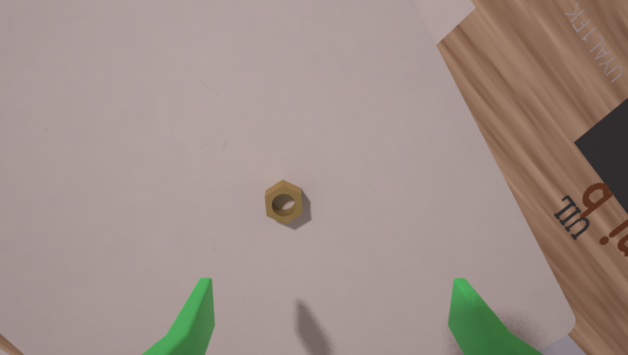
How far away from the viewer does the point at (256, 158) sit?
17.7cm
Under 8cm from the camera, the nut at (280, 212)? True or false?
false
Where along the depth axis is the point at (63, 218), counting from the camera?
18.0cm
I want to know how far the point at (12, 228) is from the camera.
18.0cm
